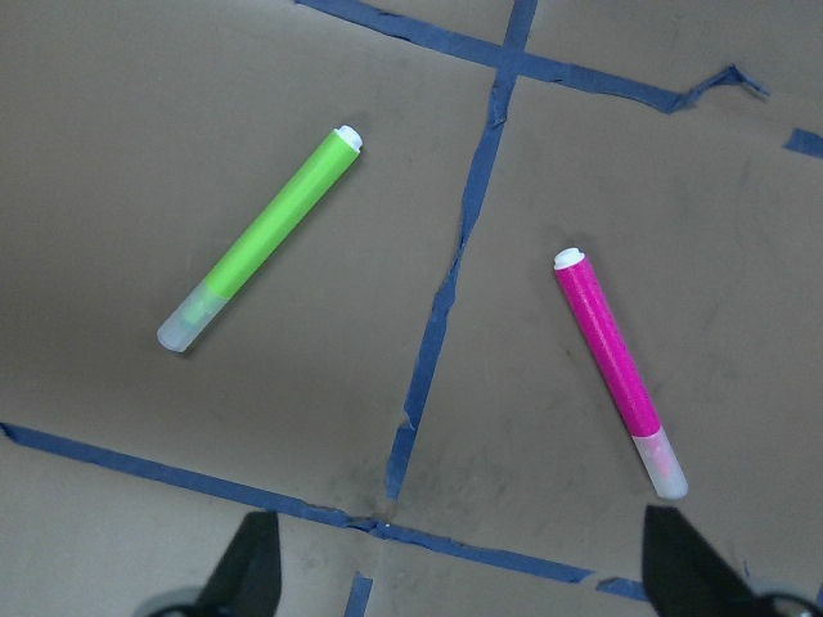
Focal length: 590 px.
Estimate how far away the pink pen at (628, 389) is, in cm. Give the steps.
Actual size ~ 13.5 cm
Opposite edges: (564, 251), (678, 497)
Apparent size = sqrt((678 - 564)**2 + (497 - 251)**2) = 271 px
Depth = focal length * actual size / apparent size = 590 * 13.5 / 271 = 29.4 cm
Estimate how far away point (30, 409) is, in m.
0.295
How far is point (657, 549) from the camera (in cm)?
13.7
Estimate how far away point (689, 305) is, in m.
0.286
